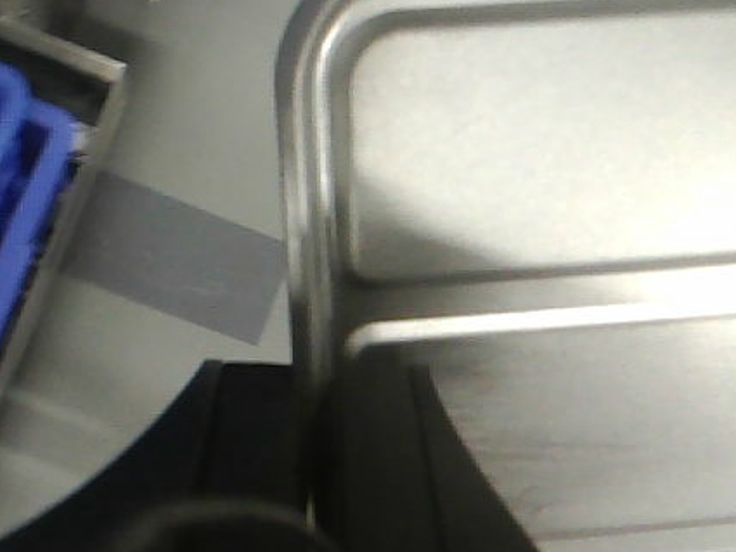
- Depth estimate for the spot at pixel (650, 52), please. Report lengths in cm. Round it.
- 13 centimeters.
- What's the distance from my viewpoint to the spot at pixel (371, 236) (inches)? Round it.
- 5 inches.
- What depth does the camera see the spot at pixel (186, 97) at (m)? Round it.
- 0.95 meters.
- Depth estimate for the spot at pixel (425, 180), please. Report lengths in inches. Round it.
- 5 inches.
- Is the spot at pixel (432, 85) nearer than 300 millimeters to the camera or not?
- Yes.
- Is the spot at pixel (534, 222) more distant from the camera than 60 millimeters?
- Yes.
